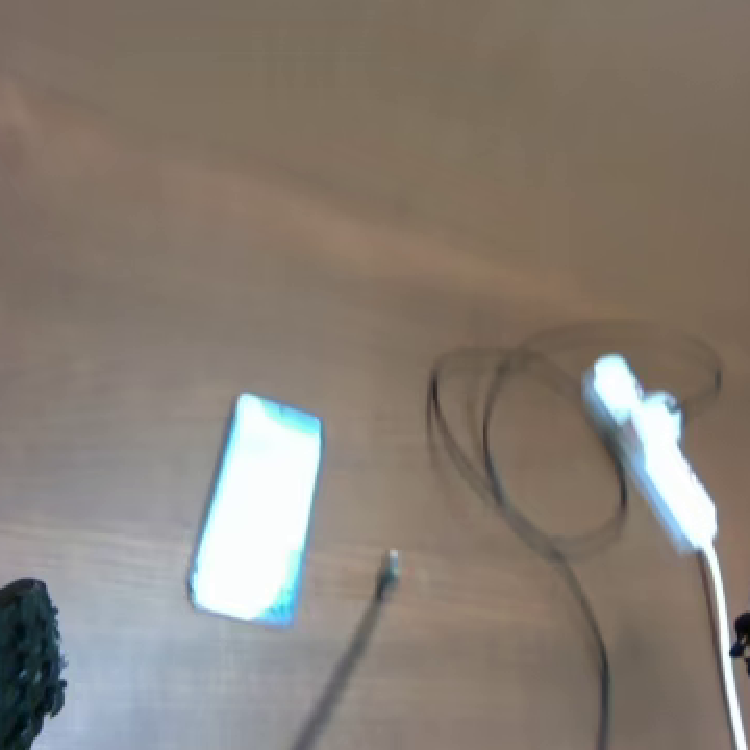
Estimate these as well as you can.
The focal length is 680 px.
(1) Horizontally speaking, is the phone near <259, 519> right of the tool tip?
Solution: No.
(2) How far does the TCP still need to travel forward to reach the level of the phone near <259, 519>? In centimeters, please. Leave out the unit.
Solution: 33.2
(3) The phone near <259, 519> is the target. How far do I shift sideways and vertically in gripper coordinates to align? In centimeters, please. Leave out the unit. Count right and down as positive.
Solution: (-9.1, 24.3)
